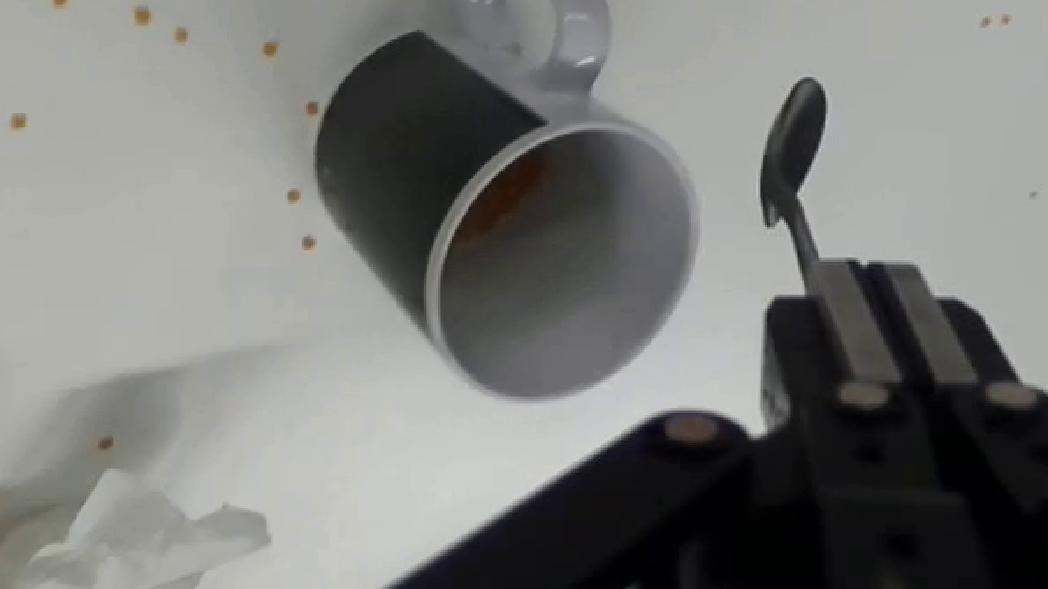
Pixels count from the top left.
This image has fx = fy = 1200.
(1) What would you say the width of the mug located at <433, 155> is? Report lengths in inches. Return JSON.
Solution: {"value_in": 3.2}
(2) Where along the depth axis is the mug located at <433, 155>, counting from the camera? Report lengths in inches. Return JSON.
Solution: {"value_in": 13.0}
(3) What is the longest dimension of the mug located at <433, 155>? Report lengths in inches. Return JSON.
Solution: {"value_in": 4.8}
